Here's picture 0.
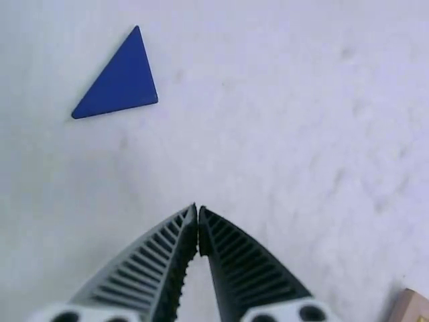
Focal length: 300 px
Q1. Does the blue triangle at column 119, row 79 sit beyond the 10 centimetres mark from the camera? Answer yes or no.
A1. yes

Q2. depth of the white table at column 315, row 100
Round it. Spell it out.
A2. twenty centimetres

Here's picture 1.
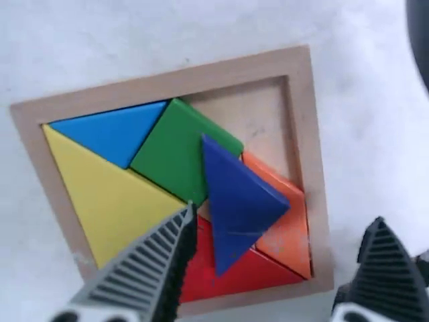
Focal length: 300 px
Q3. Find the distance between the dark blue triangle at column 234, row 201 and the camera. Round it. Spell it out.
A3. thirteen centimetres

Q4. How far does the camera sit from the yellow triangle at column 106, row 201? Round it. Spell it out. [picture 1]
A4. thirteen centimetres

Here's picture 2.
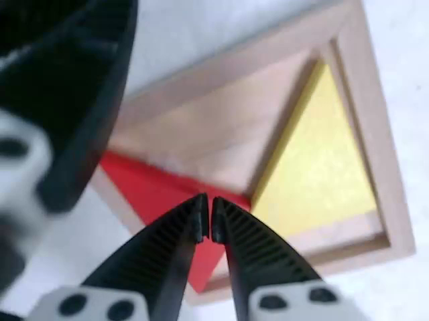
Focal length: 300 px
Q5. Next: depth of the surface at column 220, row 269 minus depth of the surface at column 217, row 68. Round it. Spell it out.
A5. seven centimetres

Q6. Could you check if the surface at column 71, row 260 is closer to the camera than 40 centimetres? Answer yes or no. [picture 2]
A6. yes

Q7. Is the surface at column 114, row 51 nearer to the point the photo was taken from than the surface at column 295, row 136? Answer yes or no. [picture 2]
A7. yes

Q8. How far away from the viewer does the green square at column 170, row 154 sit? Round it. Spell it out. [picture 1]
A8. thirteen centimetres

